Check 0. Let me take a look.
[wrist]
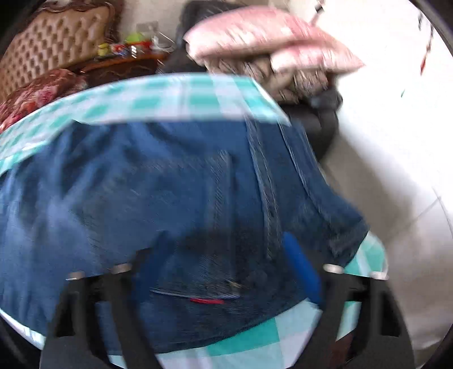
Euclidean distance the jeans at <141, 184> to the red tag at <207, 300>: 4.3 inches.
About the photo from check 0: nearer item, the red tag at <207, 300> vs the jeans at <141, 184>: The red tag.
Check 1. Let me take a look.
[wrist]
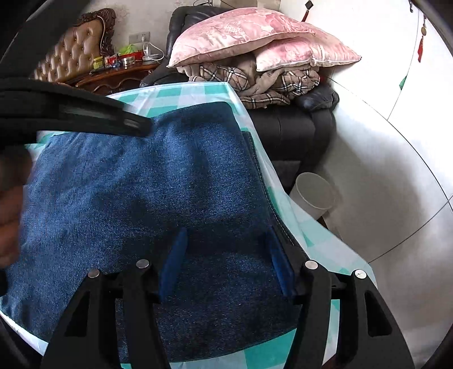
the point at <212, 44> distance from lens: 17.7 inches.
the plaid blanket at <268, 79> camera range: 22.8 inches.
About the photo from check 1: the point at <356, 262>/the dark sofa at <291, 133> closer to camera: The point at <356, 262>.
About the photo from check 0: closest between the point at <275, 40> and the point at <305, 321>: The point at <305, 321>.
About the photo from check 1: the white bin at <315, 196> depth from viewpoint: 32.4 inches.
